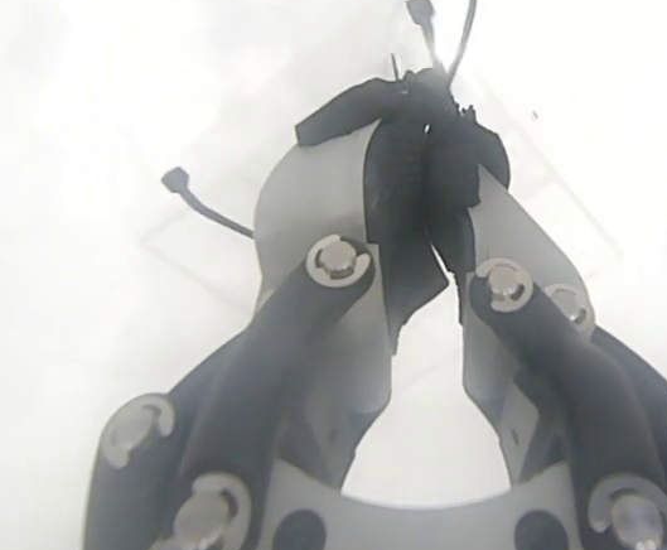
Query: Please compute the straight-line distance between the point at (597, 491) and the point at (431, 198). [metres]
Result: About 0.067 m
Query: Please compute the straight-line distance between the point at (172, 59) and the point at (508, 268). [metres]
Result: About 0.121 m
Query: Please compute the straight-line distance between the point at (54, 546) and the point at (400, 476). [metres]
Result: About 0.171 m
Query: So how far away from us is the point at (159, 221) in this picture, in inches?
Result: About 8.0 in
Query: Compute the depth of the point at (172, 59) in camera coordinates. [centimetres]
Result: About 16.2 cm
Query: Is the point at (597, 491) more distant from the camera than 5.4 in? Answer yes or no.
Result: No
